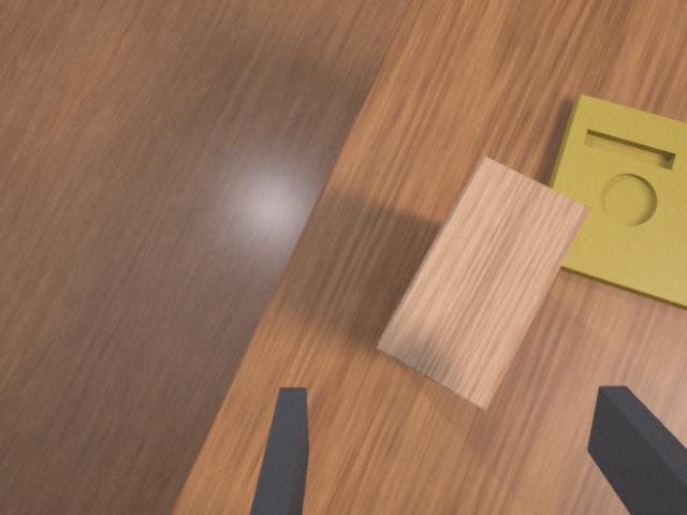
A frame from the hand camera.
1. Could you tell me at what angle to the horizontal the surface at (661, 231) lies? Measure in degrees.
0 deg
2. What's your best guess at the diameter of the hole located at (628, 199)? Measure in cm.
3 cm
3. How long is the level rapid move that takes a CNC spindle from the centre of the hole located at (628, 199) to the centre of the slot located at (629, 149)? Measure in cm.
3 cm
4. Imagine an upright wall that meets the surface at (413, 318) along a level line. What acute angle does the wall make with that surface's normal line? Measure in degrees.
0 deg
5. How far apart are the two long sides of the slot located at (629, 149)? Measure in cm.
1 cm
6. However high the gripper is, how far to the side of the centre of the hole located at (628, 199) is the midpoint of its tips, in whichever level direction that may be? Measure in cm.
17 cm
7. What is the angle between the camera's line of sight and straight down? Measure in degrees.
10 deg
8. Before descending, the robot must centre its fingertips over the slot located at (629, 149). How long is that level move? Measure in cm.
19 cm
